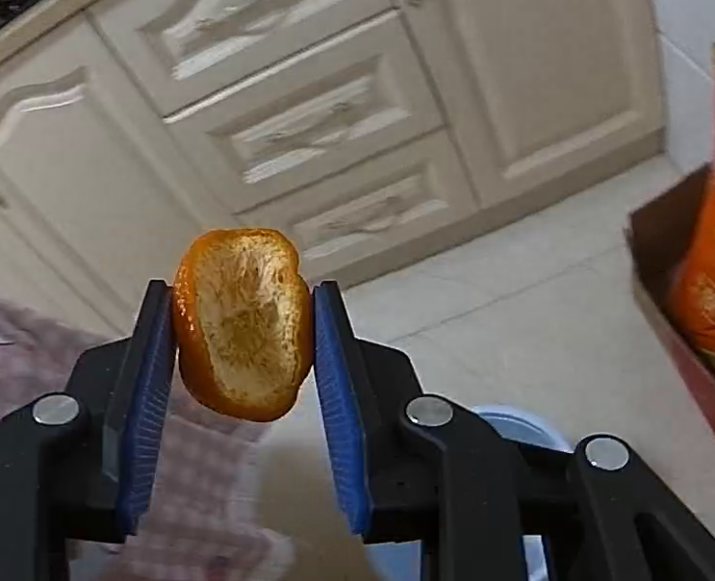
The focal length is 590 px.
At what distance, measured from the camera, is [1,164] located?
89.5 cm

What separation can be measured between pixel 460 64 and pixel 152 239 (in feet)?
2.085

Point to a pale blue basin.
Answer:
(519, 429)

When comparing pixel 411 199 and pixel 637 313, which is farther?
pixel 411 199

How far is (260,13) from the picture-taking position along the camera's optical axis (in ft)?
2.510

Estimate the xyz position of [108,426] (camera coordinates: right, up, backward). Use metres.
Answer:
(-0.035, -0.022, -0.082)

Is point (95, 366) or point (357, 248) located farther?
point (357, 248)

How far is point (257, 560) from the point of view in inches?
18.06

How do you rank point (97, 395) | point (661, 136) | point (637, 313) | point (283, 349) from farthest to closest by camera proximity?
point (661, 136), point (637, 313), point (283, 349), point (97, 395)

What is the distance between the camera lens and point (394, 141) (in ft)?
3.169

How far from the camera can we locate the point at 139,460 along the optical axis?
0.083 m

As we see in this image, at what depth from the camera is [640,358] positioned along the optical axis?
0.900 m

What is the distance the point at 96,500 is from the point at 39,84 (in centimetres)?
92.2

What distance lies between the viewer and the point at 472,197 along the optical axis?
3.561 ft

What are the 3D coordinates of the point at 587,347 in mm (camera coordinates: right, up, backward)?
(389, -111, -955)

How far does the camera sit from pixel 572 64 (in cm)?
89.9

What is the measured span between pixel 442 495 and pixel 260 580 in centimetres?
46.1

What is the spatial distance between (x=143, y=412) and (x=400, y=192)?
3.232ft
